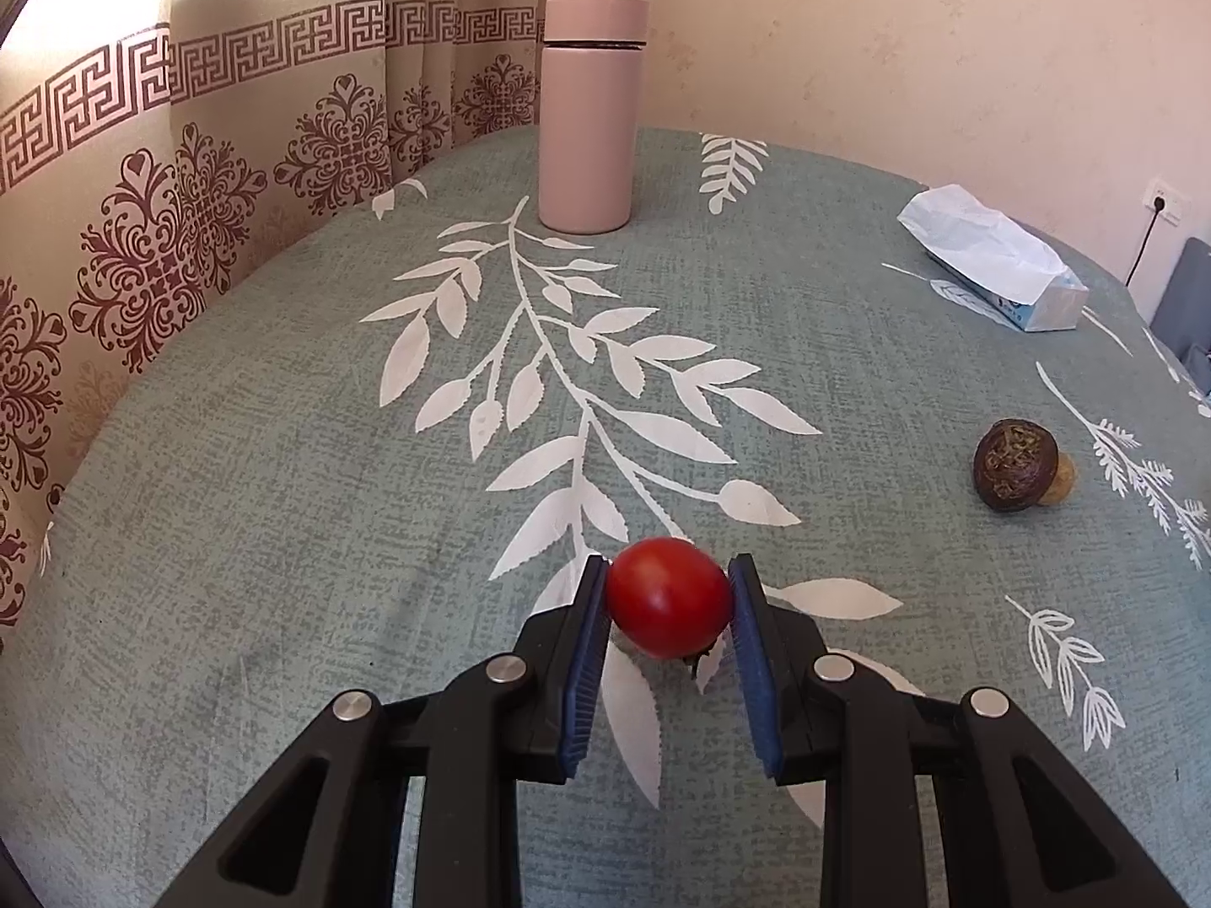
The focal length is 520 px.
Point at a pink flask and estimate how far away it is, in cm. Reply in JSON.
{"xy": [592, 34], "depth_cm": 23.0}
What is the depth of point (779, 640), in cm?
8.9
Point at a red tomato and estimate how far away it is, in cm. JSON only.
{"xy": [667, 594], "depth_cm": 10.5}
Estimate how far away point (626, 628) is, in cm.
11.0
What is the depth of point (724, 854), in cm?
9.4
